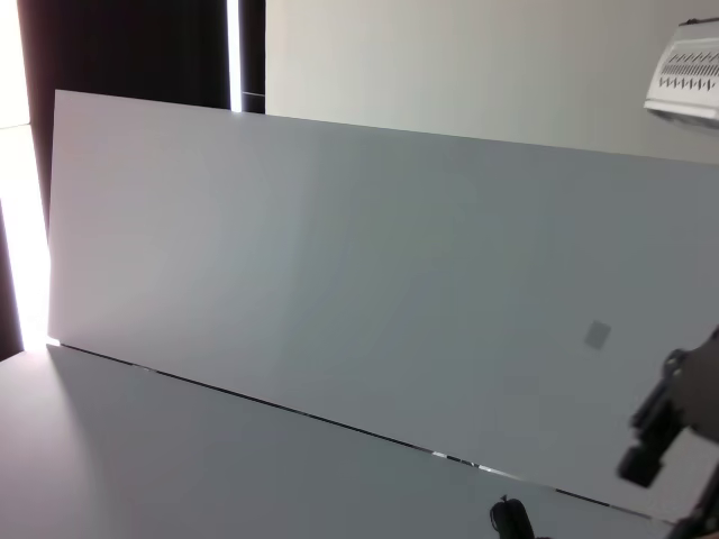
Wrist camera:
Input: Next, the distance between the pale wall panel near x=371, y=292 and pixel x=552, y=80. Use a full sentence.
Output: The real-world distance between the pale wall panel near x=371, y=292 and pixel x=552, y=80 is approximately 53 inches.
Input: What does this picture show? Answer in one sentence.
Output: A pale tabletop with an upright pale panel behind it, a white vented device at the upper right, dark objects at the lower right, and bright light coming in past dark areas on the left.
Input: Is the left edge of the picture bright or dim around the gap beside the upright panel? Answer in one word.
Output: Bright
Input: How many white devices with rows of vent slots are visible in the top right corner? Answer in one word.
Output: One
